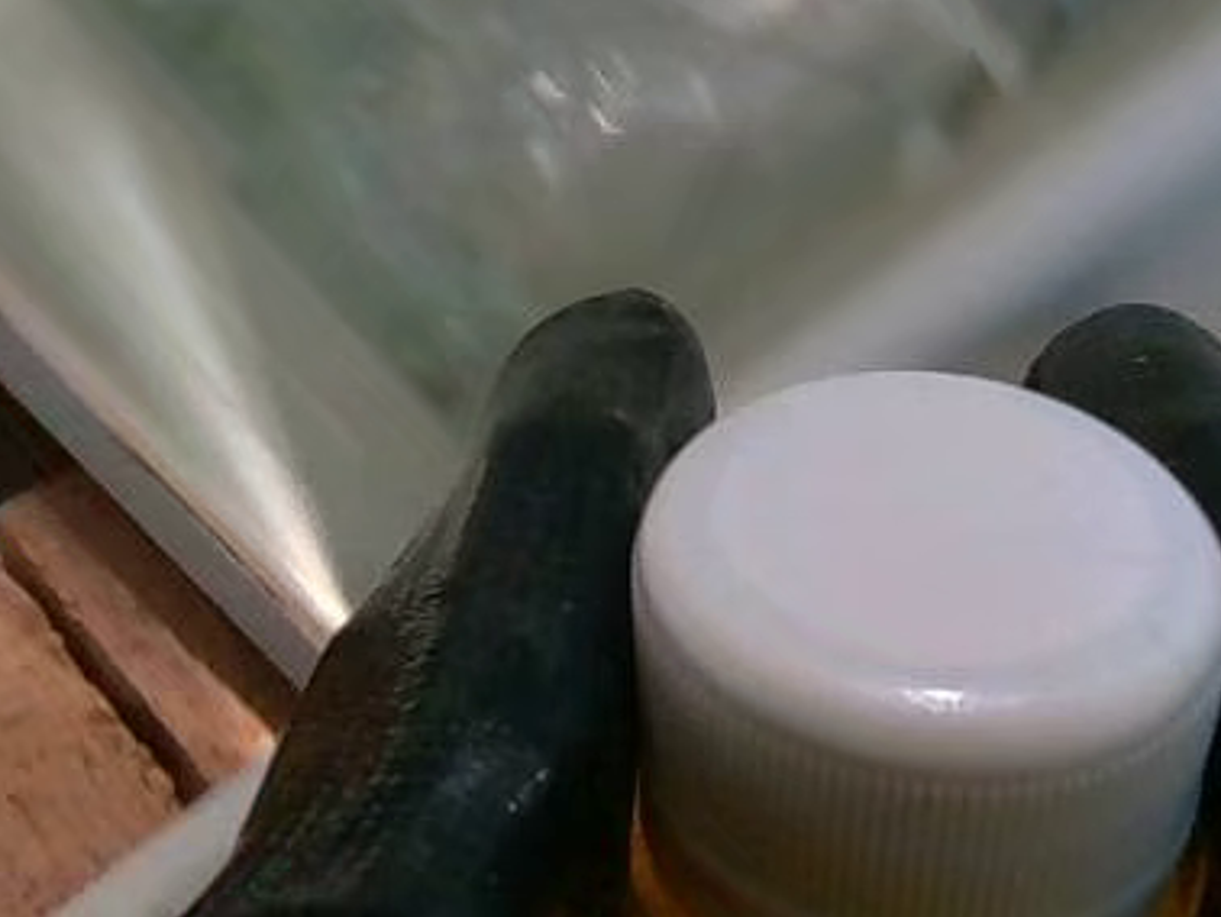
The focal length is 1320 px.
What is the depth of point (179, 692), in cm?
33.4
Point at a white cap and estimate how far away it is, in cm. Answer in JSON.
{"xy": [931, 608], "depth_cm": 5.9}
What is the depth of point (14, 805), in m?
0.30
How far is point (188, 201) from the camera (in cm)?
36.1
